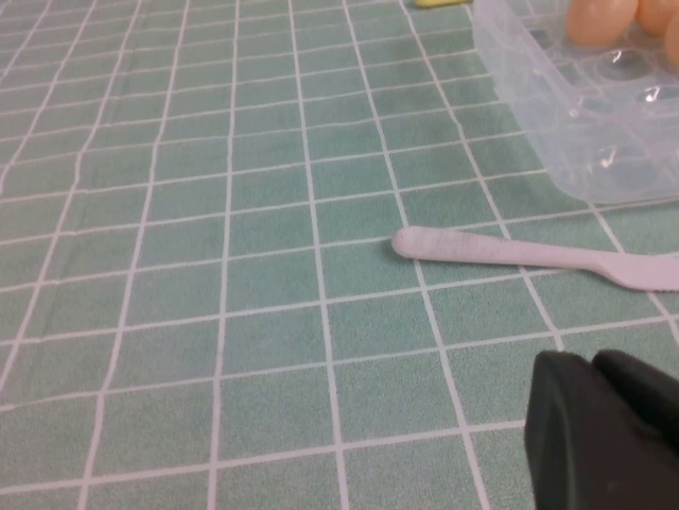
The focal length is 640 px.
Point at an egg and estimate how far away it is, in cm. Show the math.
Position in the image: (595, 21)
Opposite edges: (566, 22), (631, 22)
Span in pixels = 631 - 566 = 65 px
Real span ~ 4.3 cm
Depth = focal length * real span / span in pixels = 640 * 4.3 / 65 = 42.3 cm
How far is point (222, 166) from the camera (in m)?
0.403
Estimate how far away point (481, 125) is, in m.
0.405
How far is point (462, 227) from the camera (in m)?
0.334
